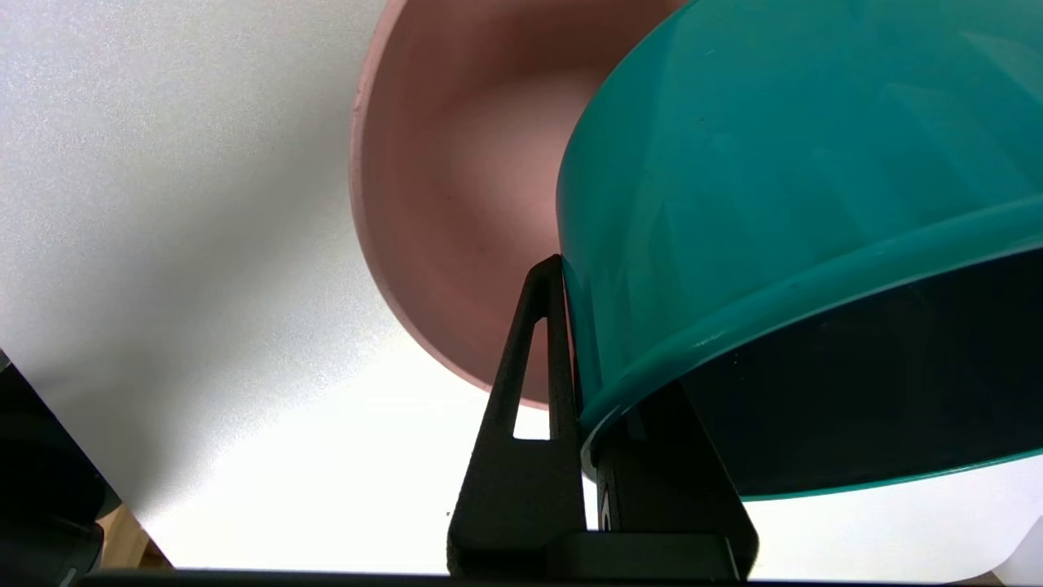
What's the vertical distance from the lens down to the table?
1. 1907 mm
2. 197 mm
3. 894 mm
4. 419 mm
2. 197 mm
